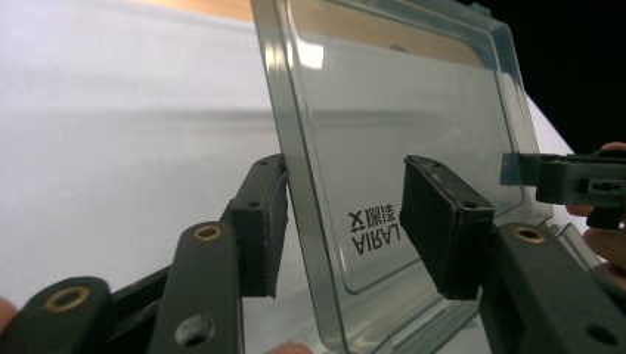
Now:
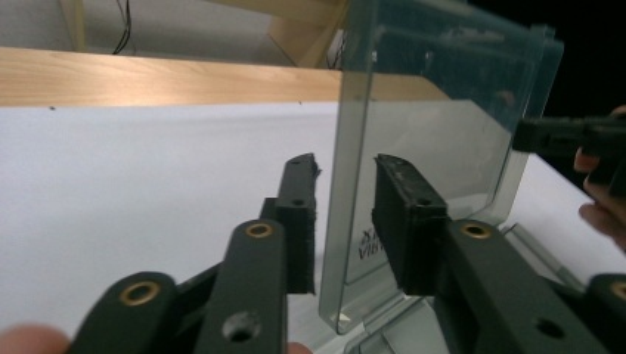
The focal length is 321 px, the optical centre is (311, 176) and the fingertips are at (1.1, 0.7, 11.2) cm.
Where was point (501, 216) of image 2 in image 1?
[543, 213]
